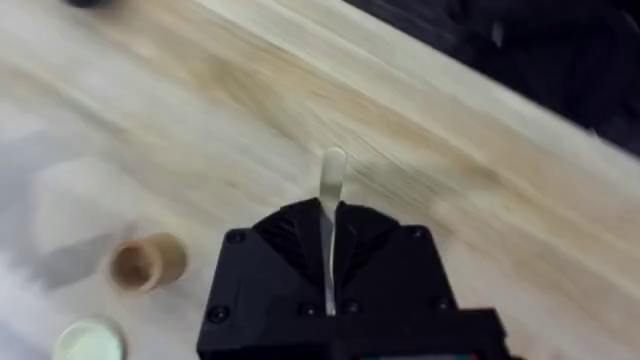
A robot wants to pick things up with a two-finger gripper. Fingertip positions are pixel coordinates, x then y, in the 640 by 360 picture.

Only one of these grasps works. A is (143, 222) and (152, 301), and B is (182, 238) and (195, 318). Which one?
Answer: A

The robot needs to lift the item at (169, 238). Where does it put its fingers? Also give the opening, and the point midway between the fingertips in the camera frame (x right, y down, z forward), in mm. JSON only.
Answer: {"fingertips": [[139, 228], [158, 296]], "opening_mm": 78, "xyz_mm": [-195, 98, 408]}

